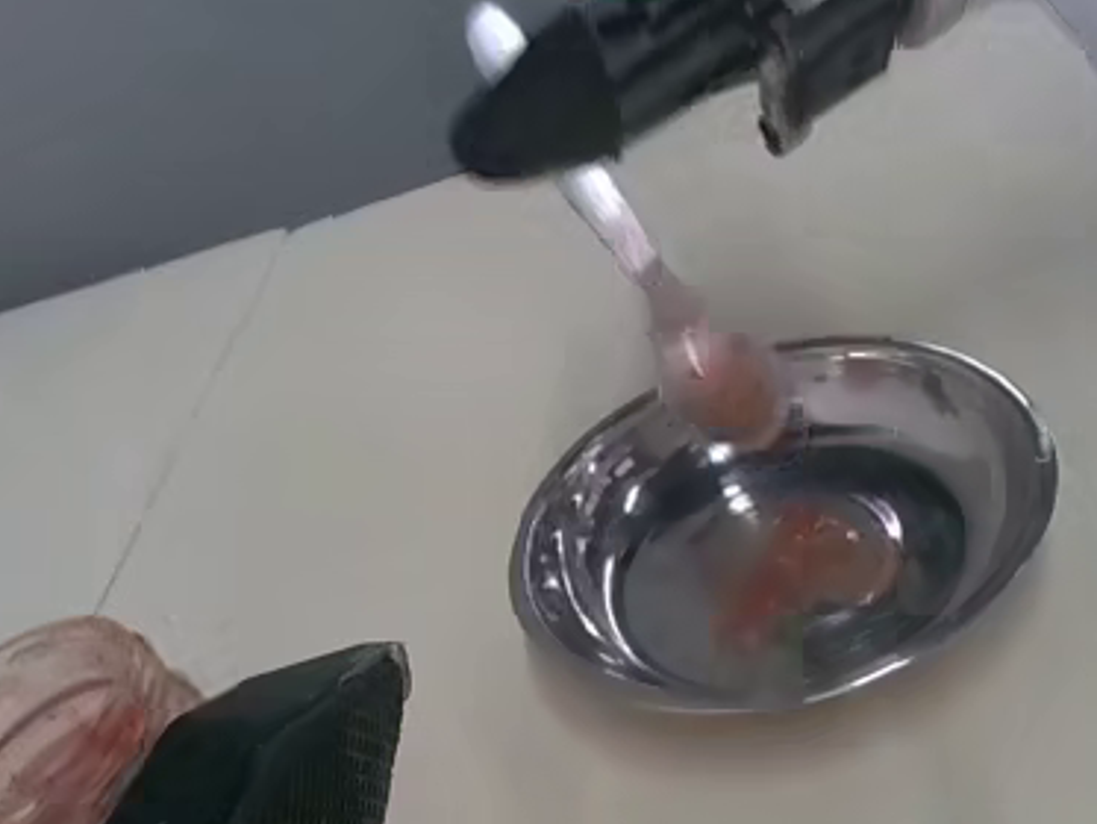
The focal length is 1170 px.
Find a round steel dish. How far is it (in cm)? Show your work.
Position in the image: (916, 451)
Opposite edges: (524, 624), (1049, 434)
Size in the image = √((1049 - 524)² + (624 - 434)²) = 558 px
Physical size ≈ 13.6 cm
Depth = focal length × physical size / size in the image = 1170 × 13.6 / 558 = 28.5 cm
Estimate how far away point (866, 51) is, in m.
0.25
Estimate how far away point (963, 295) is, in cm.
37.0
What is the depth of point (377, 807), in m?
0.10
